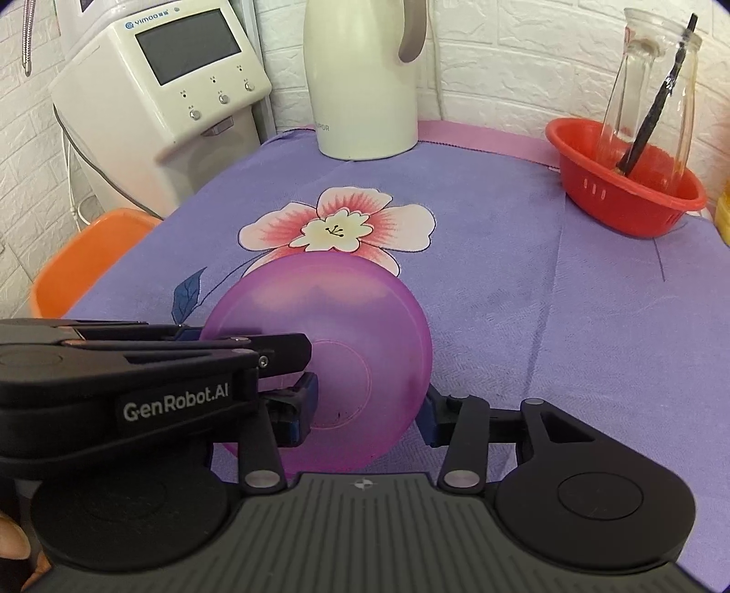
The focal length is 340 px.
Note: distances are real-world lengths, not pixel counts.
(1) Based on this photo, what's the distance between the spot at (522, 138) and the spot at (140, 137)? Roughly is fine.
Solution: I get 52 centimetres.
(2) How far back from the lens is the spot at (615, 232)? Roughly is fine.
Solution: 25 centimetres or so.
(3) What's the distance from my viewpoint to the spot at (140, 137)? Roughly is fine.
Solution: Looks like 36 centimetres.
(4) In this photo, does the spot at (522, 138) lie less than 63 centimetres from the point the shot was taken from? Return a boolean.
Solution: True
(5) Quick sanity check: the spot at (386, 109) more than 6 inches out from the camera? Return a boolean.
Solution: True
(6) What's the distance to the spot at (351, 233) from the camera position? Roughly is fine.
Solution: Around 27 centimetres.
